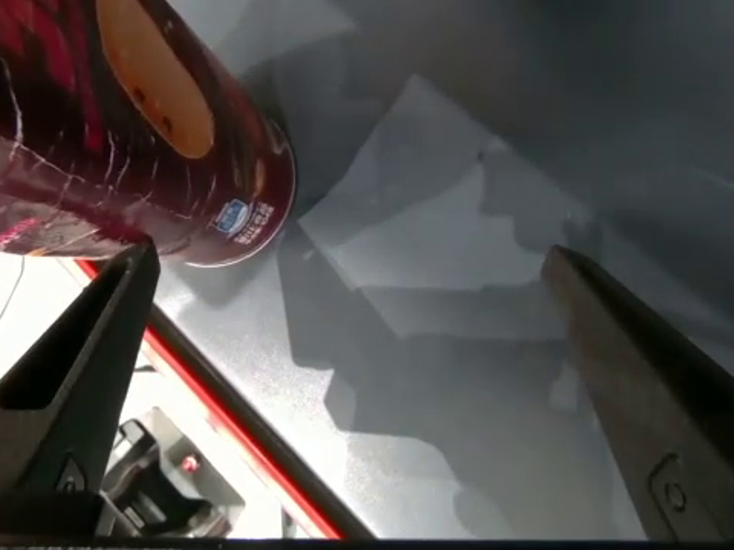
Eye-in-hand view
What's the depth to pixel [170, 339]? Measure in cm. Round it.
19
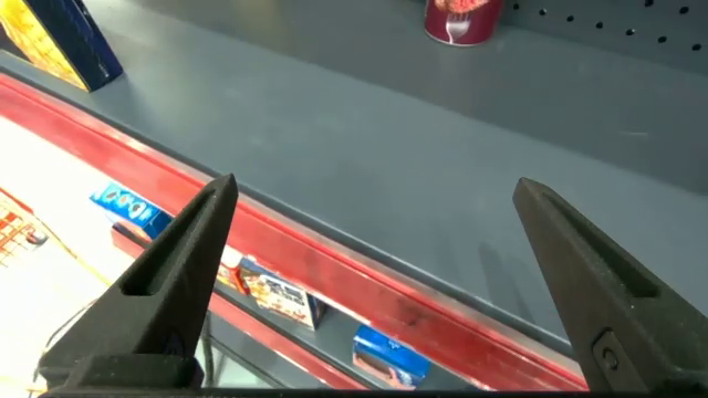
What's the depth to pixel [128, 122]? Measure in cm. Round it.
22
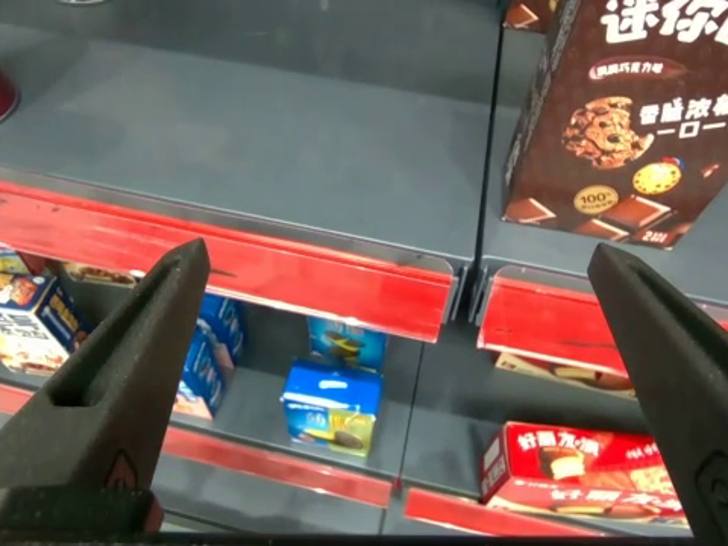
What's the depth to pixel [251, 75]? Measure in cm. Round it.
34
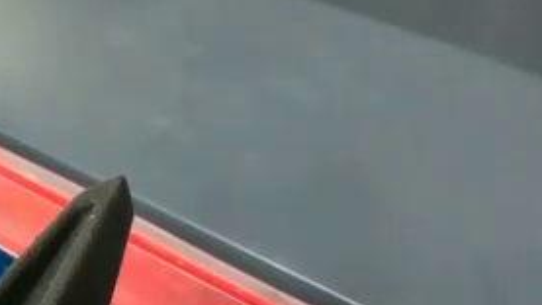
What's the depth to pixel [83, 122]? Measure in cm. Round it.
22
